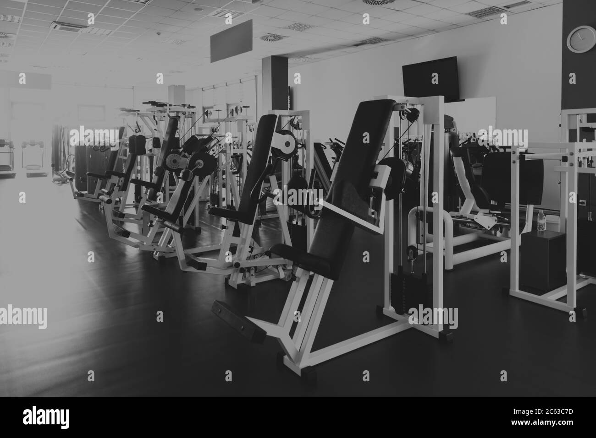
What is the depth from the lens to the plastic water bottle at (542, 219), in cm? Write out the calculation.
Edges: (541, 210), (541, 231)
Actual size across the view ~ 16.5 cm
Size in pixels = 231 - 210 = 21 px
Focal length ~ 470 px
Depth = focal length * actual size / size in pixels = 470 * 16.5 / 21 = 369.3 cm
